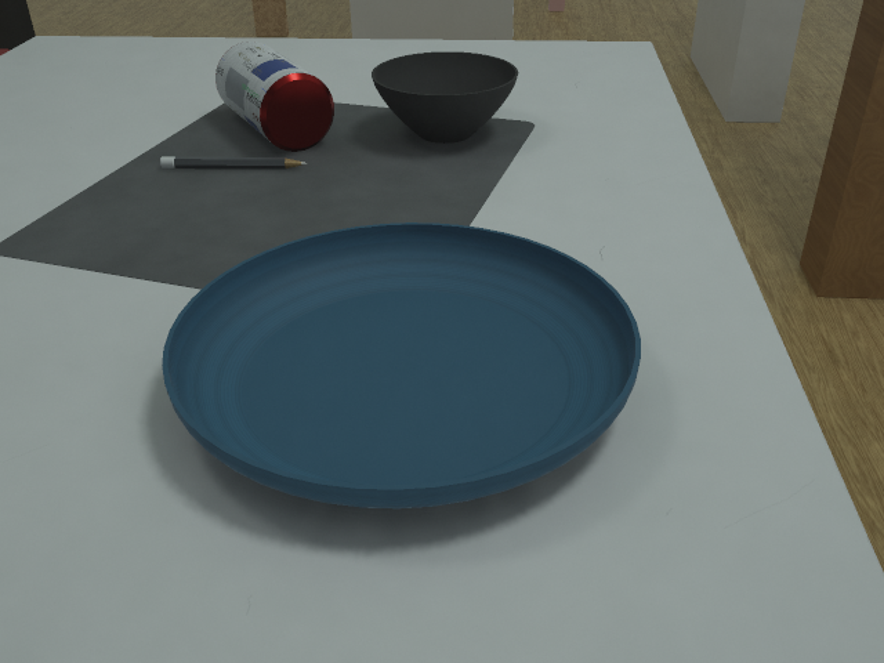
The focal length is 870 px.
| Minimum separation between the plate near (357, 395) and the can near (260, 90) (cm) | 21.1 centimeters |
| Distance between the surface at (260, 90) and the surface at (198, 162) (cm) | 7.7 centimeters |
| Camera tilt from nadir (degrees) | 57 deg |
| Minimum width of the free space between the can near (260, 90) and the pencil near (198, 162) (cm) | 2.1 centimeters |
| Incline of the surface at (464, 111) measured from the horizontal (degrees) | 59 deg |
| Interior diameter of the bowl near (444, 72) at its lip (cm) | 12.0 centimeters |
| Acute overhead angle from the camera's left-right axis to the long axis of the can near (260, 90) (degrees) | 60 deg |
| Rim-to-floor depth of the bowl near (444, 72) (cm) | 5.0 centimeters |
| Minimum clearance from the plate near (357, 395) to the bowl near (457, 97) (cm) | 18.2 centimeters |
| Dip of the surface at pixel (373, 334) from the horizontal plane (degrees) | 0 deg |
